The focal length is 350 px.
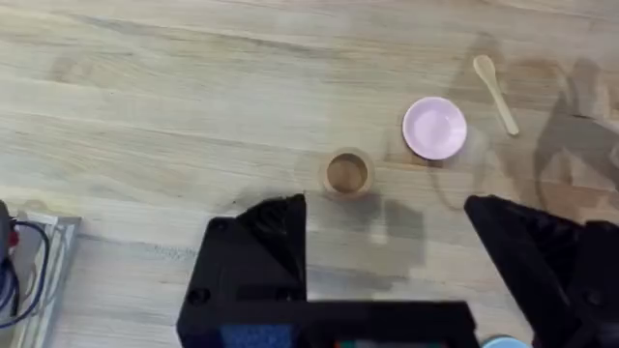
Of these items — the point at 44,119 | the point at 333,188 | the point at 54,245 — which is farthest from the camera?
the point at 44,119

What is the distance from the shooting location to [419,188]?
43.7 cm

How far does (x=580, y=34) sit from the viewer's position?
46.2 centimetres

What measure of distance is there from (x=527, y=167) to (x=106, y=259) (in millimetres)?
530

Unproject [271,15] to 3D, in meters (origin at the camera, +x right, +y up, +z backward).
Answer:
(-0.046, 0.211, -0.461)

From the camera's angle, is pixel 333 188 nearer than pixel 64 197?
Yes

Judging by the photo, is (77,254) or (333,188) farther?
(77,254)

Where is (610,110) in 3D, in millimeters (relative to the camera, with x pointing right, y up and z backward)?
(390, 86, -451)

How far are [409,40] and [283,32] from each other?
0.538ft

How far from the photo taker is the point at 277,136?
443 mm

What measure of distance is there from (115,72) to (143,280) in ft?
0.86

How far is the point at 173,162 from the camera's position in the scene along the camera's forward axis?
438 millimetres

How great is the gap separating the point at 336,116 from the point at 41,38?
1.290 ft

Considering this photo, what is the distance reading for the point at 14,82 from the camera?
447 millimetres

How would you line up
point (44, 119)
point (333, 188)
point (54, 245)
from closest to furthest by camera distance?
point (333, 188)
point (54, 245)
point (44, 119)

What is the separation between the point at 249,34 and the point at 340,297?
1.153 ft

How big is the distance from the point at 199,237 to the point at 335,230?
0.541 ft

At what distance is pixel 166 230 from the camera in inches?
16.87

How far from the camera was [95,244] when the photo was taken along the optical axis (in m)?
0.43

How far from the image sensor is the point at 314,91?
1.477 ft

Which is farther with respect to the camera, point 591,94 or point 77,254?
point 591,94

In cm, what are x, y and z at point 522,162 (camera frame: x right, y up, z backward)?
(27.1, 1.8, -44.2)

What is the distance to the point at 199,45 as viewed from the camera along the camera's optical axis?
45.5cm
